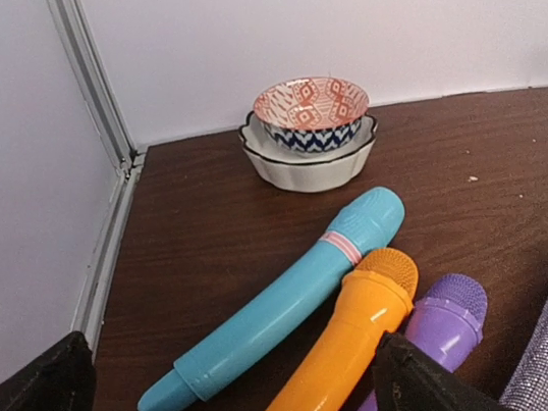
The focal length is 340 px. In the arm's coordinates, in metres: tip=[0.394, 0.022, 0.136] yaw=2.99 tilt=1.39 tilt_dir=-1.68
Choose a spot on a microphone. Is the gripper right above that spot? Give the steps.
Microphone: at (363, 227)
Spot straight below the gripper: below the image
Gap right in the image ≈ 0.077 m
Gap up in the image ≈ 0.124 m
Image right, in the arm's axes = (cos(yaw), sin(yaw)) = (cos(2.99), sin(2.99)) = (-0.989, 0.151)
Image up, in the arm's axes = (-sin(yaw), cos(yaw)) = (-0.151, -0.989)
Move = gap right · image right + gap up · image up = 0.077 · (-0.989, 0.151) + 0.124 · (-0.151, -0.989) = (-0.095, -0.111) m
Goal = tip + move = (0.394, 0.022) + (-0.095, -0.111) = (0.299, -0.089) m
Length of the move = √((-0.095)² + (-0.111)²) = 0.146 m
Lined up (within 0.02 m)? 0.146 ≥ 0.02, so no
